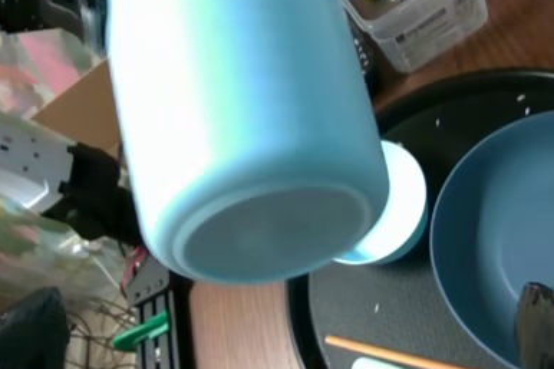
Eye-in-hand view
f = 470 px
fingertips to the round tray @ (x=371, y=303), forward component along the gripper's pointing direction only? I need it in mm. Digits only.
259
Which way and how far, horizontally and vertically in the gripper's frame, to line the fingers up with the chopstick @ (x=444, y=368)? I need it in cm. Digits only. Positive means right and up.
[11.9, -23.1]
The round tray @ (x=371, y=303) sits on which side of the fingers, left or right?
right
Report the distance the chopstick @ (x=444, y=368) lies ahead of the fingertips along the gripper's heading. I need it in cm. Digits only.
19.1
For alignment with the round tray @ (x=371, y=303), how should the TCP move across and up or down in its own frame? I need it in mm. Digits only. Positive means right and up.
[71, -228]
